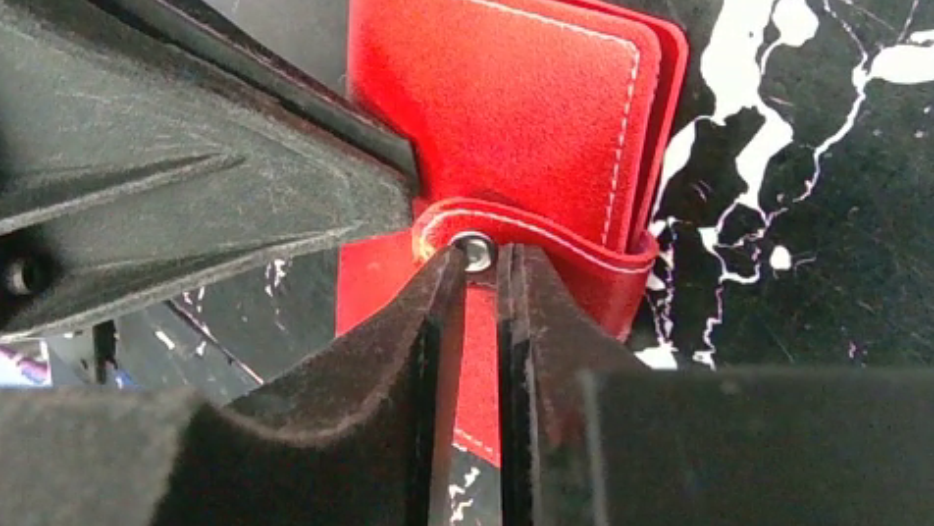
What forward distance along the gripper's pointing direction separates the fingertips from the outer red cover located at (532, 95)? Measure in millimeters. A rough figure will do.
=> 18 millimeters
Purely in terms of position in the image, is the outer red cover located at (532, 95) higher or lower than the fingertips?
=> higher
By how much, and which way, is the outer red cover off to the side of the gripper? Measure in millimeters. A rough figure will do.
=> 10 millimeters right
